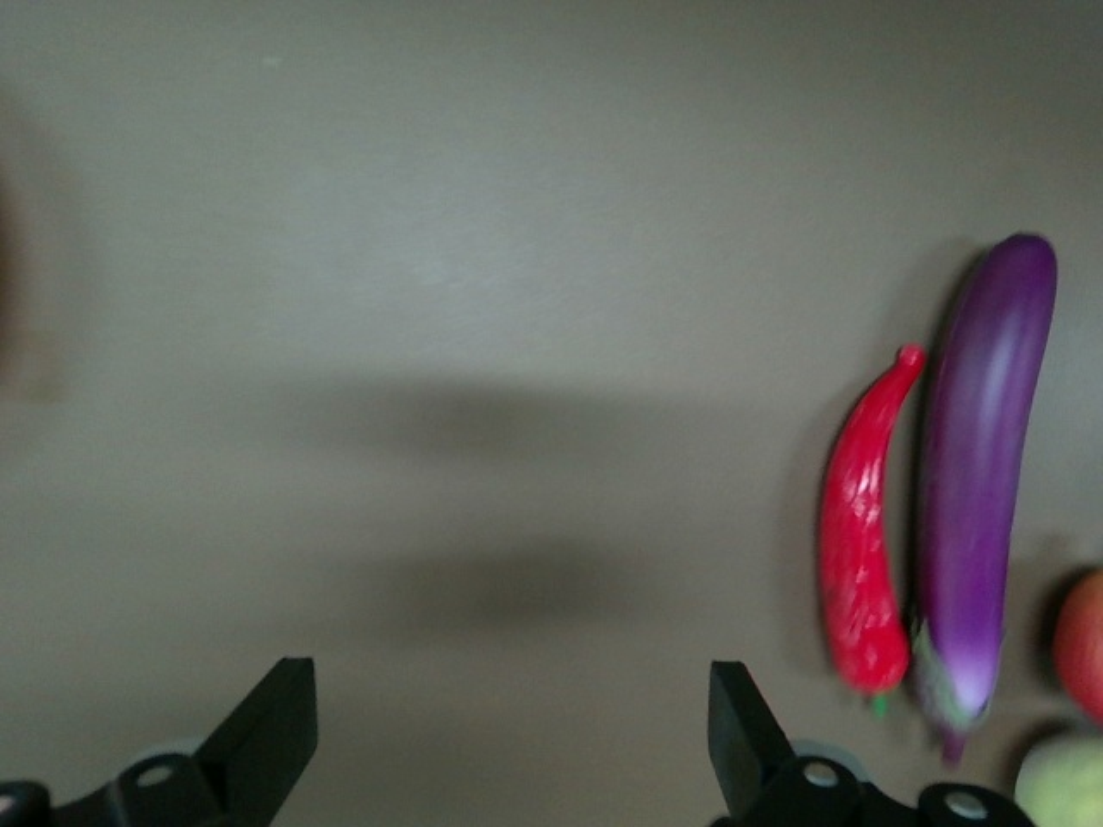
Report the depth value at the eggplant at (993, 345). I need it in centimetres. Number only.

27.8

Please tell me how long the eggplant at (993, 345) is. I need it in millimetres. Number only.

227

